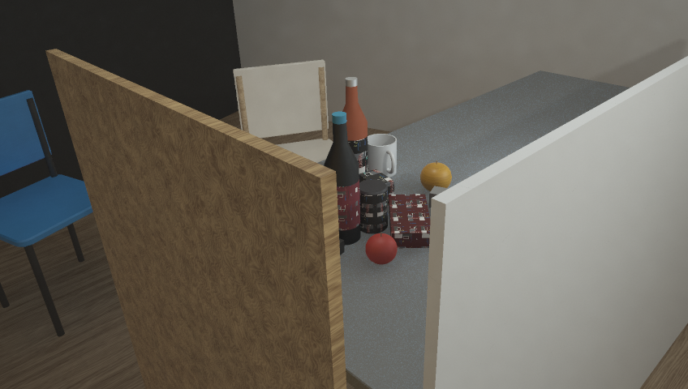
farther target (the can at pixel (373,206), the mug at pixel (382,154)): the mug
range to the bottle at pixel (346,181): 1159 mm
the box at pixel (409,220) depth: 1240 mm
